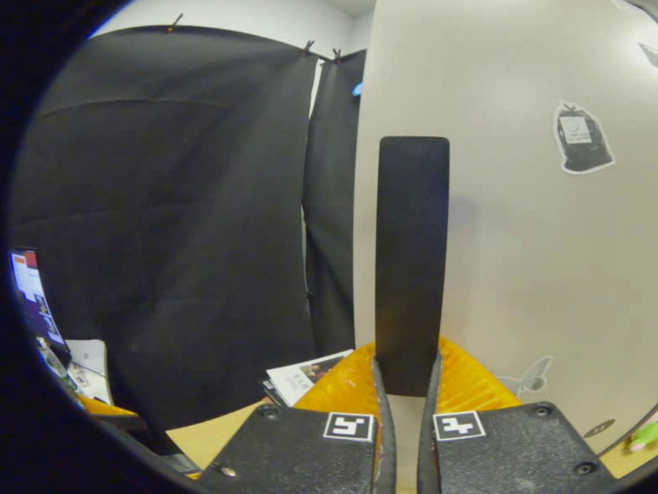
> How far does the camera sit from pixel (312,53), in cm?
45.9 cm.
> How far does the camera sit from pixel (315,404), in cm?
8.7 cm.
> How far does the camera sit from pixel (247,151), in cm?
53.4 cm.
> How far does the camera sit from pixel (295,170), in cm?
55.5 cm.
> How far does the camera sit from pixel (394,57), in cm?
14.1 cm.
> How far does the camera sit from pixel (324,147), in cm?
52.1 cm.
